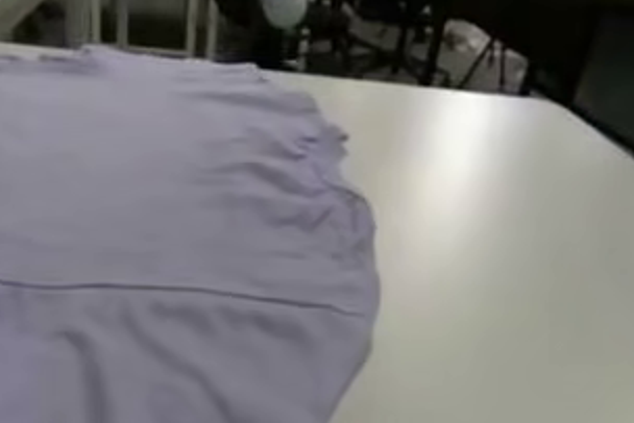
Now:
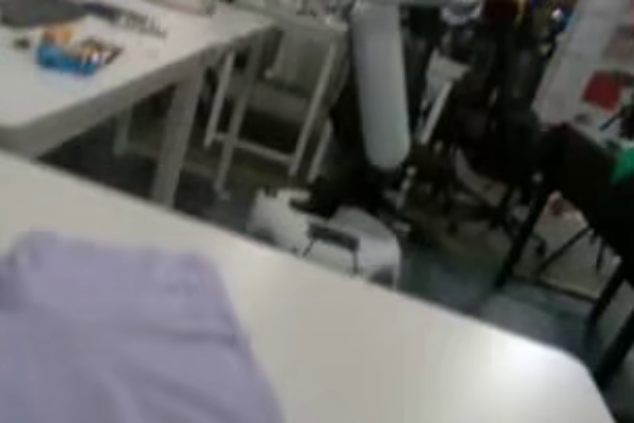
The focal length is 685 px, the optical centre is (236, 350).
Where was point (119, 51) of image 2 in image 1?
out of view
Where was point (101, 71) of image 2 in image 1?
out of view
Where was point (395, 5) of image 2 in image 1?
out of view
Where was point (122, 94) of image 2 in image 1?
out of view
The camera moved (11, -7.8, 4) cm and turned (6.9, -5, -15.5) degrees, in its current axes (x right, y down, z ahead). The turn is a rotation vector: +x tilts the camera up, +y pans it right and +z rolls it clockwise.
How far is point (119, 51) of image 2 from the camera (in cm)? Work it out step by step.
Same point in image 1: out of view, so can't triangulate
Depth by eye ≈ 122.5 cm
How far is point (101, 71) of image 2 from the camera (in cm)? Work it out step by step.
Same point in image 1: out of view, so can't triangulate
Depth by eye ≈ 108.6 cm
